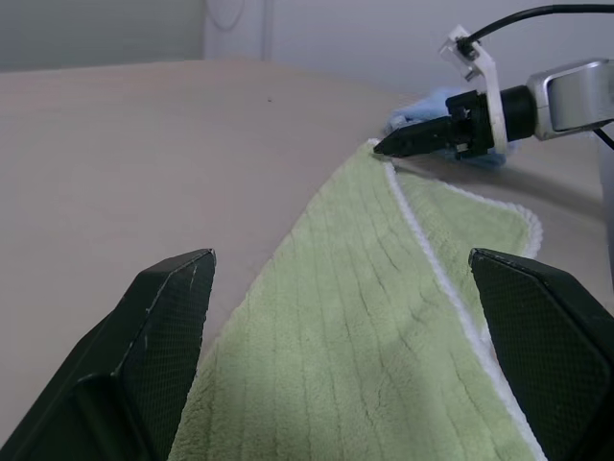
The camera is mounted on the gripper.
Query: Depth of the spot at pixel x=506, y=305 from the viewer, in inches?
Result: 3.4
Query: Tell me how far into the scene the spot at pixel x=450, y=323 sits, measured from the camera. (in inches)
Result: 7.8
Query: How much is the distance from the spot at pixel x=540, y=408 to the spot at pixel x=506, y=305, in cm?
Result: 2.2
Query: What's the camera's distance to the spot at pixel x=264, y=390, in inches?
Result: 5.9
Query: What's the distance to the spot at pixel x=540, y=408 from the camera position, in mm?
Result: 71
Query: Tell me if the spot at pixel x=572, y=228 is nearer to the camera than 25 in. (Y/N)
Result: Y
